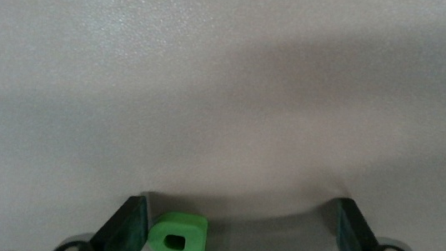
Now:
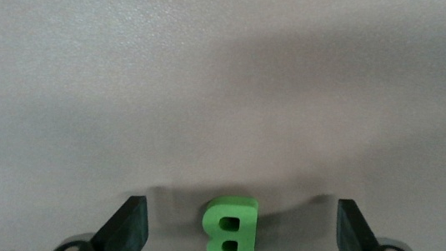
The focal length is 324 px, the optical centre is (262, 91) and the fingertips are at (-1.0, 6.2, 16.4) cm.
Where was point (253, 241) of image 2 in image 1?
out of view
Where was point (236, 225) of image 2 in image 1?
[181, 244]
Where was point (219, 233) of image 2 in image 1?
out of view
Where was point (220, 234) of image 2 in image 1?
out of view
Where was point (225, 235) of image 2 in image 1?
out of view
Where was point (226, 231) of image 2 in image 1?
[171, 249]
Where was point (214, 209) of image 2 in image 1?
[159, 226]
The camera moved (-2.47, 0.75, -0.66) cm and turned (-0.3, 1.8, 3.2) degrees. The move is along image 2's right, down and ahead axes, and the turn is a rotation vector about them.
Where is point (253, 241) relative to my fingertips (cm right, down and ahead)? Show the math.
Match in image 1: out of view, so can't triangulate
Depth: about 15.0 cm
Right of the camera = (x - centre x) * depth / focal length = (253 - 262) * 15.0 / 324 = -0.4 cm
Down from the camera = (y - centre y) * depth / focal length = (241 - 91) * 15.0 / 324 = 6.9 cm
Offset = (right, down, depth) - fingertips = (-0.4, 6.9, 15.0) - (-1.0, 6.2, 16.4) = (0.6, 0.7, -1.4) cm
If I closed now, would that point be between the fingertips? yes
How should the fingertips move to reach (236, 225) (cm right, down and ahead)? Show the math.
Match in image 1: (181, 244)
Lens distortion: small
Corrected for the turn = (181, 244) rotated by (0.3, -1.8, -3.2) degrees = (179, 248)
Disparity in x = 179 - 236 = -57 px
Pixels from centre = 179 - 262 = -83 px
Depth = (focal length * move right - pixels from centre * move ahead) / disparity = (324 * (-2.47) - (-83) * (-0.66)) / (-57) = (-800.28 - 54.78) / (-57) = -855.06 / (-57) = 15.0 cm
Right of the camera = (x - centre x) * depth / focal length = (236 - 262) * 15.0 / 324 = -1.2 cm
Down from the camera = (y - centre y) * depth / focal length = (225 - 91) * 15.0 / 324 = 6.2 cm
Offset = (right, down, depth) - fingertips = (-1.2, 6.2, 15.0) - (-1.0, 6.2, 16.4) = (-0.2, 0.0, -1.4) cm
If I closed now, would that point be between the fingertips? yes
